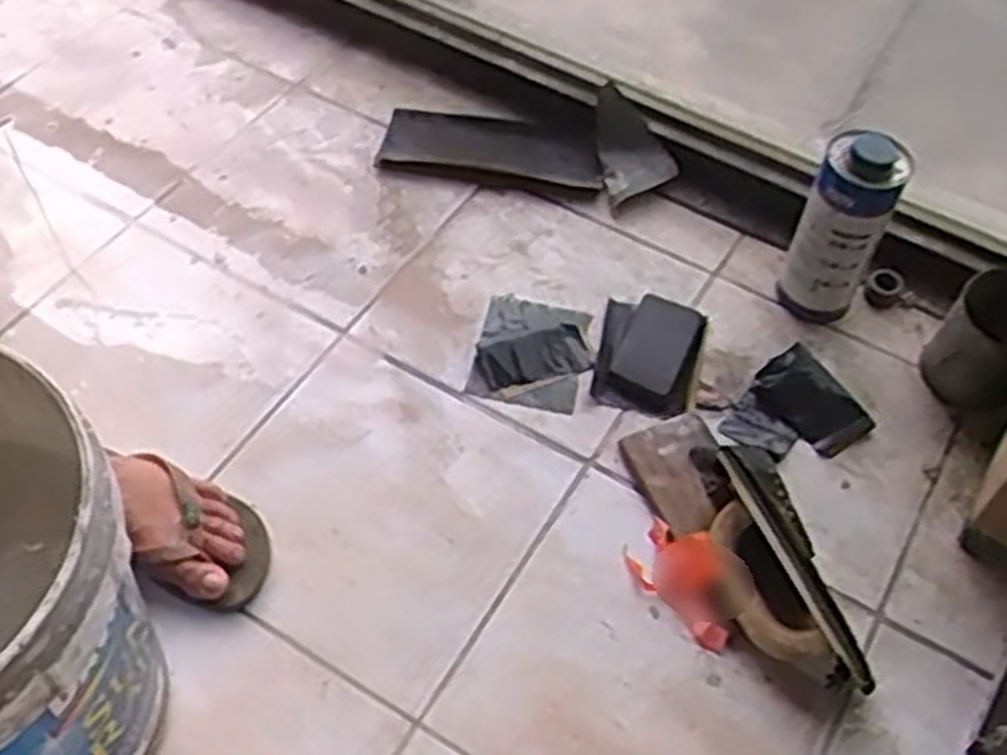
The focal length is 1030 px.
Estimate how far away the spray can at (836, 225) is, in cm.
107.7
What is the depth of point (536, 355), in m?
1.113
